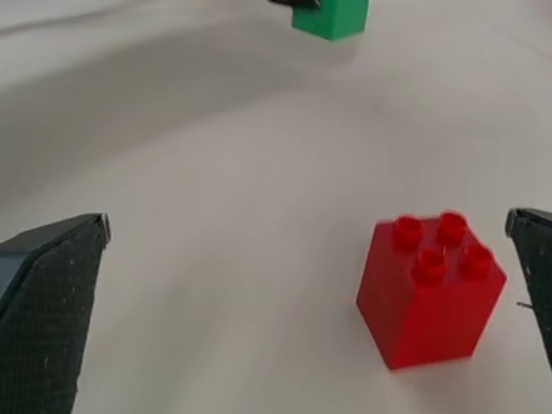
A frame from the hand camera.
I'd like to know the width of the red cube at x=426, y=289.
Just about 0.051 metres.
